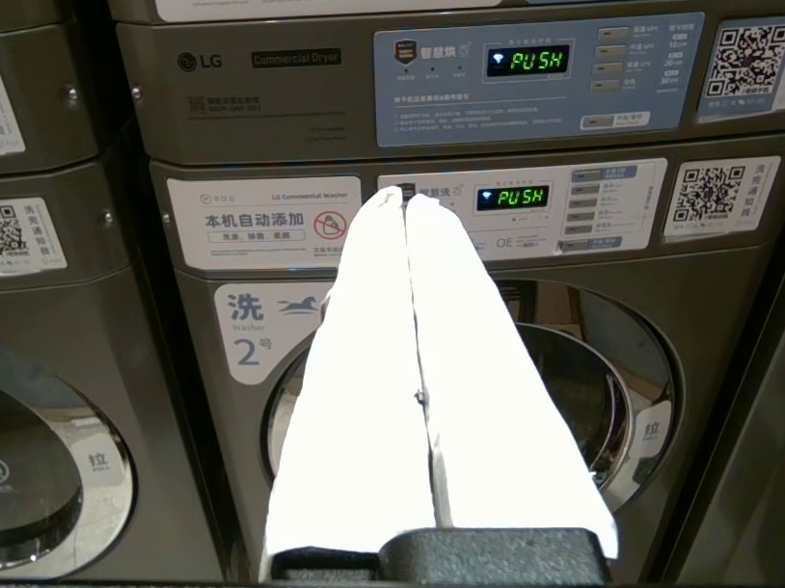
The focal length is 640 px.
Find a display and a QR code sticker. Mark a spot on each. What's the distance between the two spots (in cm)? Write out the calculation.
Display: pixel (527, 60), depth ≈ 55.2 cm
QR code sticker: pixel (750, 53), depth ≈ 56.3 cm
Gap in the image plane ≈ 20.1 cm
Depth gap = 56.3 - 55.2 = 1.1 cm
Distance = √(gap in the image plane² + depth gap²) = √(20.1² + 1.1²) = 20.1 cm
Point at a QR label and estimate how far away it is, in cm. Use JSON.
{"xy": [4, 227], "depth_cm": 64.5}
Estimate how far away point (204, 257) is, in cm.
67.0
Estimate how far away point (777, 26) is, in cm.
55.1
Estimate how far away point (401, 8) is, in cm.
52.4
